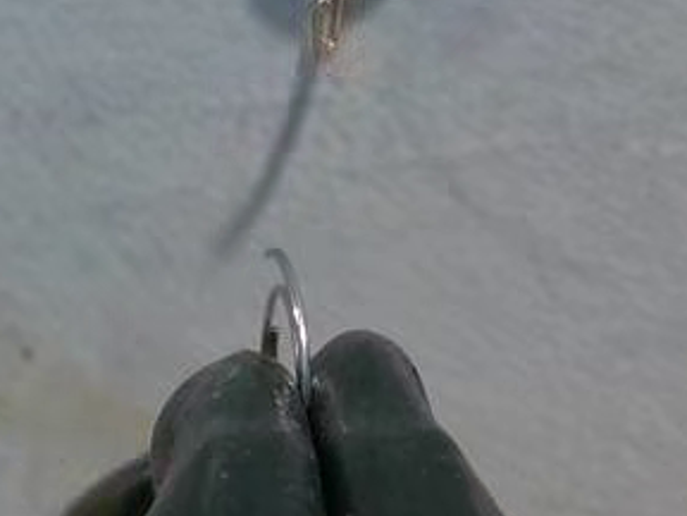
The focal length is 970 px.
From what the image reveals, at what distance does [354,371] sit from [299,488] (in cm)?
2.1

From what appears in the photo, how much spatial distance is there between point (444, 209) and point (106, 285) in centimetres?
8.7

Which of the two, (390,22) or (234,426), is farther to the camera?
(390,22)

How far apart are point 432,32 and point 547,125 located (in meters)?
0.030

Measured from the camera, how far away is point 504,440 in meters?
0.232

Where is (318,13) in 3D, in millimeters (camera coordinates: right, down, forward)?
(-6, -51, 209)

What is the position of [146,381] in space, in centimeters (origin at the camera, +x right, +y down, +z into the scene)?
(-5.2, 3.2, 24.7)

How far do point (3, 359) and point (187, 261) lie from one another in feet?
0.211

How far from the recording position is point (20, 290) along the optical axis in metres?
0.246

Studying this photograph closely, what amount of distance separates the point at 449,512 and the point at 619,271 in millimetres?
154

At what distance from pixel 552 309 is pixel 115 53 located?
0.114 m

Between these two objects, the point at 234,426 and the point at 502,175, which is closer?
the point at 234,426

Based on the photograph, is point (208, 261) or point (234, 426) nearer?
point (234, 426)

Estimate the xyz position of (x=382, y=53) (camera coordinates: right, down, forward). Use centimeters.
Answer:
(0.8, -4.2, 20.9)

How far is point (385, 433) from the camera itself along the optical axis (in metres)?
0.076

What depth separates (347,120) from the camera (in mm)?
216

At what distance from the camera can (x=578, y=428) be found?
0.744 feet

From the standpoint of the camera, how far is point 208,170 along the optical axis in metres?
0.226

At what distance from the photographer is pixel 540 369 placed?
224 millimetres

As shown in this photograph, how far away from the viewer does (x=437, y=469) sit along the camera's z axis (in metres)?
0.072

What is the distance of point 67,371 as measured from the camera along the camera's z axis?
25.1 cm
